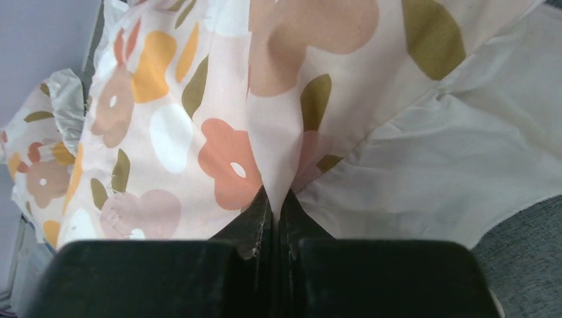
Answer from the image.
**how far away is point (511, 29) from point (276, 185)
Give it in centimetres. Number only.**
14.0

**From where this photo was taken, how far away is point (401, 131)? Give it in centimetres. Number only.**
15.6

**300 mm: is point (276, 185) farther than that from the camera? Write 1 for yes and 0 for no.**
0

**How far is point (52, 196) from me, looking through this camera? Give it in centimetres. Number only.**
37.1

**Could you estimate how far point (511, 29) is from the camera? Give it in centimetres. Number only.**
14.1

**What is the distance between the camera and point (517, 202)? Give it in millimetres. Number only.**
139

